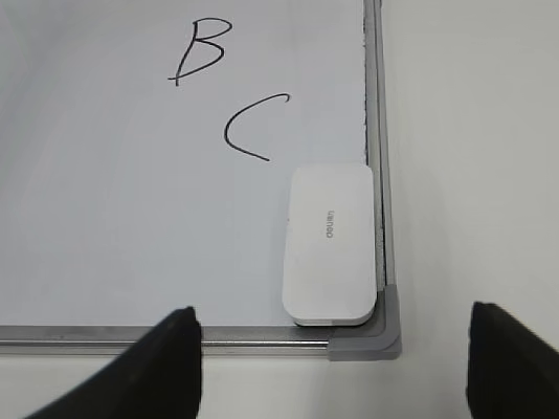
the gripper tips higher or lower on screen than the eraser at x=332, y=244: lower
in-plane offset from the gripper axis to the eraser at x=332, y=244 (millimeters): right: 4, down: 79
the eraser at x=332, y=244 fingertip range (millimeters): 229
